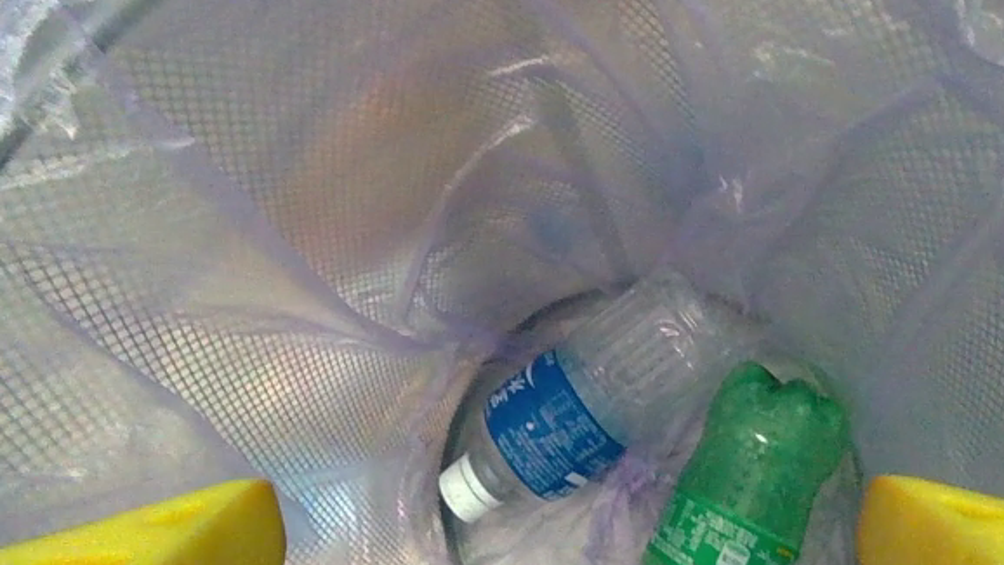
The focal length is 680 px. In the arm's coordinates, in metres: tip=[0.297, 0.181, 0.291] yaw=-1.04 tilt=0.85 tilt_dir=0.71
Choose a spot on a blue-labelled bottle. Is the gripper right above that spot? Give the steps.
Blue-labelled bottle: pixel (556, 430)
Where the gripper would land: (673, 523)
Error right in the image ≈ -0.051 m
Error up in the image ≈ 0.042 m
Image right, in the arm's axes = (cos(yaw), sin(yaw)) = (cos(-1.04), sin(-1.04)) = (0.506, -0.862)
Image up, in the arm's axes = (-sin(yaw), cos(yaw)) = (0.862, 0.506)
Move = error right × image right + error up × image up = -0.051 × (0.506, -0.862) + 0.042 × (0.862, 0.506) = (0.010, 0.065) m
Goal = tip + move = (0.297, 0.181) + (0.010, 0.065) = (0.307, 0.246) m
Length of the move = √(0.010² + 0.065²) = 0.066 m
Lined up (within 0.02 m)? 0.066 ≥ 0.02, so no
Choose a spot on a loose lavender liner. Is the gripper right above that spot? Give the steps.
Loose lavender liner: pixel (261, 183)
Where the gripper would land: (673, 523)
Error right in the image ≈ -0.099 m
Error up in the image ≈ 0.090 m
Image right, in the arm's axes = (cos(yaw), sin(yaw)) = (cos(-1.04), sin(-1.04)) = (0.506, -0.862)
Image up, in the arm's axes = (-sin(yaw), cos(yaw)) = (0.862, 0.506)
Move = error right × image right + error up × image up = -0.099 × (0.506, -0.862) + 0.090 × (0.862, 0.506) = (0.027, 0.131) m
Goal = tip + move = (0.297, 0.181) + (0.027, 0.131) = (0.324, 0.312) m
Length of the move = √(0.027² + 0.131²) = 0.134 m
Lined up (within 0.02 m)? 0.134 ≥ 0.02, so no
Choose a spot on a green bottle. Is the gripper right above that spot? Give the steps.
Green bottle: pixel (737, 515)
Where the gripper would land: (673, 523)
Error right in the image ≈ 0.027 m
Error up in the image ≈ 0.003 m
Image right, in the arm's axes = (cos(yaw), sin(yaw)) = (cos(-1.04), sin(-1.04)) = (0.506, -0.862)
Image up, in the arm's axes = (-sin(yaw), cos(yaw)) = (0.862, 0.506)
Move = error right × image right + error up × image up = 0.027 × (0.506, -0.862) + 0.003 × (0.862, 0.506) = (0.016, -0.022) m
Goal = tip + move = (0.297, 0.181) + (0.016, -0.022) = (0.313, 0.159) m
Length of the move = √(0.016² + (-0.022)²) = 0.027 m
Lined up (within 0.02 m)? 0.027 ≥ 0.02, so no
